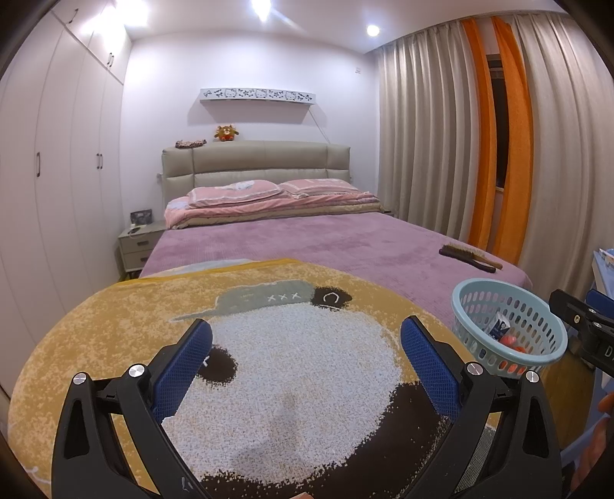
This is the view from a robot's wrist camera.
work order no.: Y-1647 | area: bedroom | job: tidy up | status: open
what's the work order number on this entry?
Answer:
the work order number is Y-1647.
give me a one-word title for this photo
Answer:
bedroom
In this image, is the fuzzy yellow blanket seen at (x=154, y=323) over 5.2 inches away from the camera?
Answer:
yes
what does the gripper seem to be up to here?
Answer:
it seems to be getting ready to handle the fuzzy yellow and white textile in front of it.
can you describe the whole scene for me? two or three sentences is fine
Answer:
it's a bright bedroom with a padded headboard, a purple bed cover, pink pillows, tall white cupboards and grey and orange curtains. in front there's a fuzzy yellow, white and dark brown textile with a cartoon animal look, and a pale teal plastic basket with a few items in it sits to the right. two black gripper jaws with blue pads reach in from the bottom.
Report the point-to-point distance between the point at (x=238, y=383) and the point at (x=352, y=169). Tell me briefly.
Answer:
The real-world distance between the point at (x=238, y=383) and the point at (x=352, y=169) is approximately 108.0 inches.
